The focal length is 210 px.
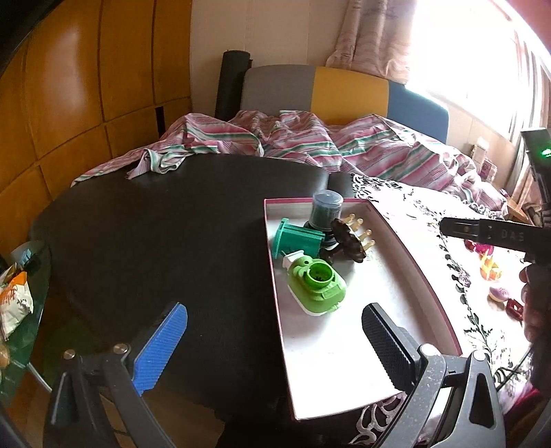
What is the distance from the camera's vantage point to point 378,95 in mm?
765

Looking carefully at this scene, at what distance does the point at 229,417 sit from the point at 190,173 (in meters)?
0.514

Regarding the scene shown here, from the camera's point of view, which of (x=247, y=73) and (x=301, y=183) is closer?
(x=301, y=183)

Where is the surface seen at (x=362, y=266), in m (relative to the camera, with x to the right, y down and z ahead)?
(0.123, 0.036, 0.271)

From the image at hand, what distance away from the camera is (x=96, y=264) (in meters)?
0.256

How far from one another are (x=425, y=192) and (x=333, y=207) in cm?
41.4

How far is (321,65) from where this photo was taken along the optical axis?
2.971ft

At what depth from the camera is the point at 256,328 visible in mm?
210

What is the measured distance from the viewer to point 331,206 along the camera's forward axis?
27.4 cm

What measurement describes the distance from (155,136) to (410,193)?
1.299 m

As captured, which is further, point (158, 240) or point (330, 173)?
point (330, 173)

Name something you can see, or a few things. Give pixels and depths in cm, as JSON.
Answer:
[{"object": "light green round gadget", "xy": [319, 283], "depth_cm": 19.9}, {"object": "grey capped jar", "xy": [325, 212], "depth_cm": 27.8}, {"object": "shallow pink-rimmed box", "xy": [344, 345], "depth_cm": 19.0}, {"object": "black table", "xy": [155, 241], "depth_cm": 30.4}, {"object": "brown comb-like brush", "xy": [350, 241], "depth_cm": 24.6}, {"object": "teal spool", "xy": [298, 240], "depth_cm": 26.5}]

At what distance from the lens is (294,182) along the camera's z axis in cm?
46.8

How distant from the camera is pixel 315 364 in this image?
0.580 feet

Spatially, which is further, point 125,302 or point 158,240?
point 158,240

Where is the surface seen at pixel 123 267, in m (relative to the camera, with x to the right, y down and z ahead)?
(-0.226, 0.039, 0.258)

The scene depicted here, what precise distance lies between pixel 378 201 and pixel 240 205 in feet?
0.974

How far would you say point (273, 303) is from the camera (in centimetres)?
23.5
